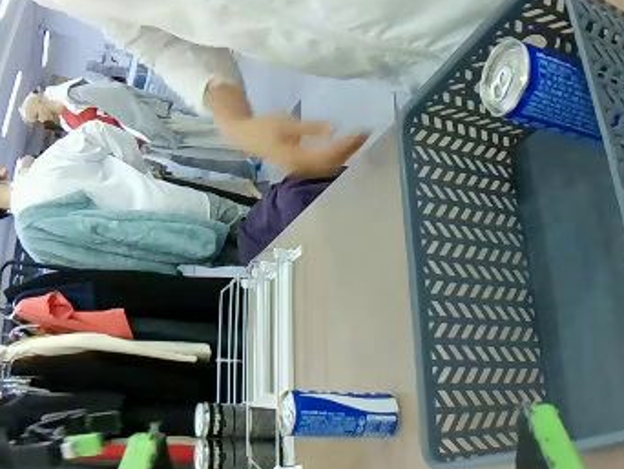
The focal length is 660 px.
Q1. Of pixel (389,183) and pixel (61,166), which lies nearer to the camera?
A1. pixel (389,183)

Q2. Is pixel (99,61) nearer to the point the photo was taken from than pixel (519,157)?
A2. no

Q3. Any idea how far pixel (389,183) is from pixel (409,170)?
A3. ~0.31 m

